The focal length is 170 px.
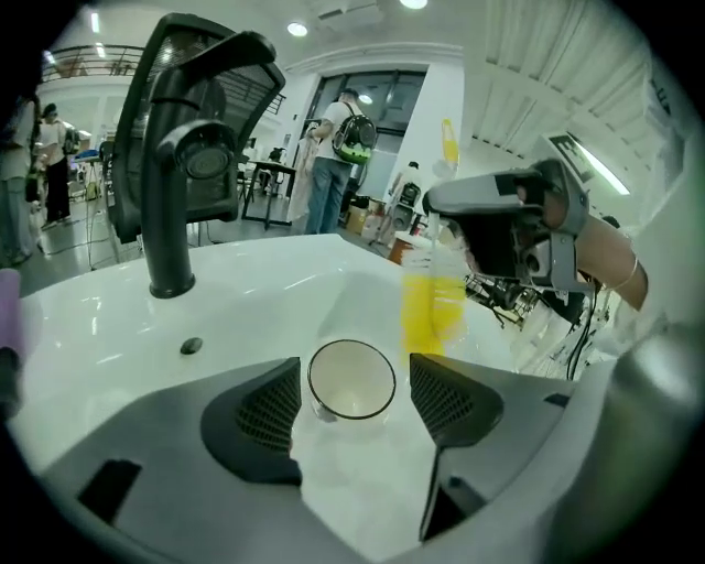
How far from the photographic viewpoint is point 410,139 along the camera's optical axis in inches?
109.14

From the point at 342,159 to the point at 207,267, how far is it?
1.527m

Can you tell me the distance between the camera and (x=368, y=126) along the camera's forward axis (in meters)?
1.119

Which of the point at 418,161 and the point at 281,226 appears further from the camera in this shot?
the point at 418,161

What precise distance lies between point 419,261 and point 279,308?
0.472 ft

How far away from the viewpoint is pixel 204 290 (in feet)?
0.439

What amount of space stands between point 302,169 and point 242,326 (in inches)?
76.32

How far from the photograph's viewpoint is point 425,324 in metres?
0.145

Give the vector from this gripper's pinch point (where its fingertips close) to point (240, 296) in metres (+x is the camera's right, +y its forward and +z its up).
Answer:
(-0.124, 0.040, 0.035)

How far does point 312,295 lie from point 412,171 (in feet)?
9.457

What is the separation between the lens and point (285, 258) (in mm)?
236

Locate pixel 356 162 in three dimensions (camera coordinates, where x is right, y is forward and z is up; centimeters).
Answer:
(1.5, 128.3, 102.2)

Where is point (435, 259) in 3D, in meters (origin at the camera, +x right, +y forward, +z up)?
(0.069, 0.133, 0.017)

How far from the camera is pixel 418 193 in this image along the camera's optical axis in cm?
218.7

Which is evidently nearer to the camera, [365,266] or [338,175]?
[365,266]

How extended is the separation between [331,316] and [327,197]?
1.625 m

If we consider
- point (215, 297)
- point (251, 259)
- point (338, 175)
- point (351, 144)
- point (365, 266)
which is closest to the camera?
point (215, 297)

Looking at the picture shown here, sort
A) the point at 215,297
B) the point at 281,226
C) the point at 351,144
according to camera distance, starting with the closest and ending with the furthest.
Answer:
the point at 215,297
the point at 351,144
the point at 281,226

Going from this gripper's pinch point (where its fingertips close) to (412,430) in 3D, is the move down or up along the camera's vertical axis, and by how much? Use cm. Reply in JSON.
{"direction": "down", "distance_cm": 7.3}

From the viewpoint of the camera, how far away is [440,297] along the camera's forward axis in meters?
0.135

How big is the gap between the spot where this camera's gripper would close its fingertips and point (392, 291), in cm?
17.5

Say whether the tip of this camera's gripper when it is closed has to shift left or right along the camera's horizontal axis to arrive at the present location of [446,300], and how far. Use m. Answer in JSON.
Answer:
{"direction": "right", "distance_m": 0.072}

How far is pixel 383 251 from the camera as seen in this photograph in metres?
2.561

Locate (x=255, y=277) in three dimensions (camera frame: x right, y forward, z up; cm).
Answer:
(-11.8, 18.1, 0.2)

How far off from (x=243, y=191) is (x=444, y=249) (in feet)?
13.561

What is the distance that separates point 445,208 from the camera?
12.5 cm

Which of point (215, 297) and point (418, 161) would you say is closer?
point (215, 297)
